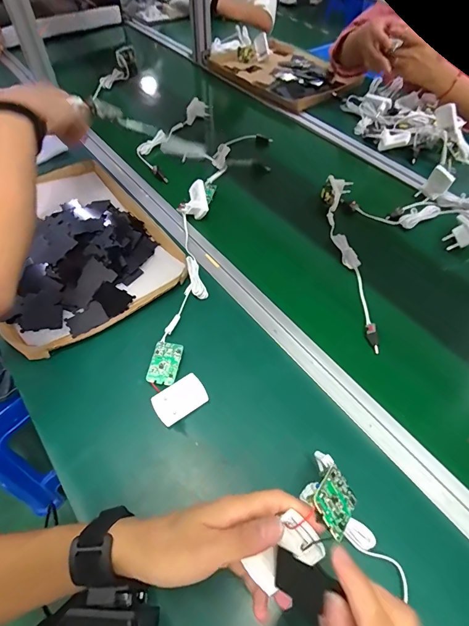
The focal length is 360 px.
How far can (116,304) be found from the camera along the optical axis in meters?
0.508

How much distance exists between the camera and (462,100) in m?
0.800

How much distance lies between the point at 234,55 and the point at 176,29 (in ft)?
1.613

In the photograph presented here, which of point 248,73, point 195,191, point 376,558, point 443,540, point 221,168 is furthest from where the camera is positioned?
point 248,73

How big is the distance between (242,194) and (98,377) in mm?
430

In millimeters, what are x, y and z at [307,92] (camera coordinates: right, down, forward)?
(188, -564, 918)

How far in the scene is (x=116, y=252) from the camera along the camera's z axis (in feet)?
1.807

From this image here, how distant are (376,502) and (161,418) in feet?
0.946

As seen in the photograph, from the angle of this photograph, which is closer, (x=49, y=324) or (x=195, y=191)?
(x=49, y=324)

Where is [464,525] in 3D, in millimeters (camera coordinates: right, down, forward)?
(240, 222, 374)

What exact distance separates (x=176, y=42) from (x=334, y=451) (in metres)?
1.595

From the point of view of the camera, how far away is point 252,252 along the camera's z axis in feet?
2.219

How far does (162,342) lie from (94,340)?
3.85 inches

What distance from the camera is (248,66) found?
1.017 metres

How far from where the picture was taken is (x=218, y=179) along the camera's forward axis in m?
0.688

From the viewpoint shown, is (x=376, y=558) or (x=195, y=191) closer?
(x=376, y=558)

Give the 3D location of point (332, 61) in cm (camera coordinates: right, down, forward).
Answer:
(28.2, -72.6, 103.3)

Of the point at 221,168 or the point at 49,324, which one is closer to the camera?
the point at 49,324

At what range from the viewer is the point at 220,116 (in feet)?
4.090

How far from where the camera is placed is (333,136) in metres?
0.858

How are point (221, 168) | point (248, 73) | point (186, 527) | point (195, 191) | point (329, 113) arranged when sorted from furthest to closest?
1. point (248, 73)
2. point (329, 113)
3. point (221, 168)
4. point (195, 191)
5. point (186, 527)

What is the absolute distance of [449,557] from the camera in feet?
1.276

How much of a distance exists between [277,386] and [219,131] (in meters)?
1.099
